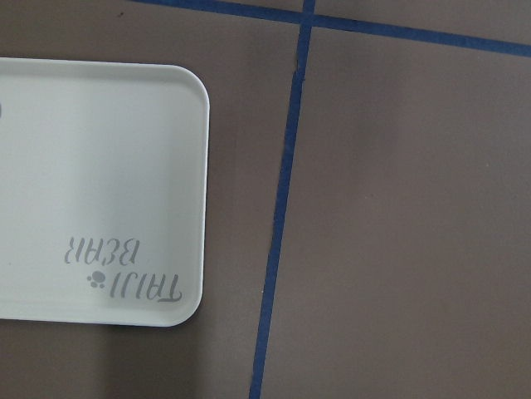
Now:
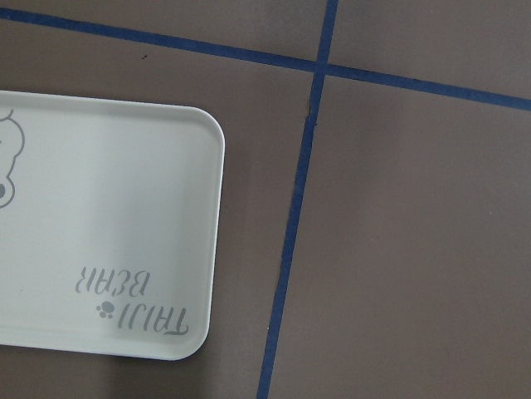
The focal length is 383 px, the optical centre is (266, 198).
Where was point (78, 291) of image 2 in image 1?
[67, 262]
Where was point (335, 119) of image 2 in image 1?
[324, 73]
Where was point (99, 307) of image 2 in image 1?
[90, 277]
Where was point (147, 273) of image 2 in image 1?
[136, 240]
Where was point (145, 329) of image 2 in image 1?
[138, 297]
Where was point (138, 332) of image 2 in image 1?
[130, 300]
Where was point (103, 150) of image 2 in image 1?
[83, 115]
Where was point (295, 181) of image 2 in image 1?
[285, 140]
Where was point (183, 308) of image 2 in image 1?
[176, 275]
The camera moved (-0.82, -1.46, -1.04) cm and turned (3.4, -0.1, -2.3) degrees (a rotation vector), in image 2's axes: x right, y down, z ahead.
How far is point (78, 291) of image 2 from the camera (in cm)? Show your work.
Match in image 1: (67, 262)
Lens distortion: small
Corrected for the turn = (67, 262) rotated by (-3.4, 0.1, 2.3) degrees = (63, 277)
Parallax in x = 63 - 78 = -15 px
Pixels from centre = 63 - 266 = -203 px
Depth = (focal length × move right - pixels from centre × move ahead) / parallax = (383 × (-0.82) - (-203) × (-1.04)) / (-15) = (-314.06 - 211.12) / (-15) = -525.18 / (-15) = 35.0 cm
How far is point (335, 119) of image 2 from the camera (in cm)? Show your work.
Match in image 1: (324, 73)
Lens distortion: small
Corrected for the turn = (324, 73) rotated by (-3.4, 0.1, 2.3) degrees = (328, 100)
Parallax in y = 100 - 119 = -19 px
Pixels from centre = 100 - 198 = -98 px
Depth = (focal length × move down - pixels from centre × move ahead) / parallax = (383 × (-1.46) - (-98) × (-1.04)) / (-19) = (-559.18 - 101.92) / (-19) = -661.1 / (-19) = 34.8 cm
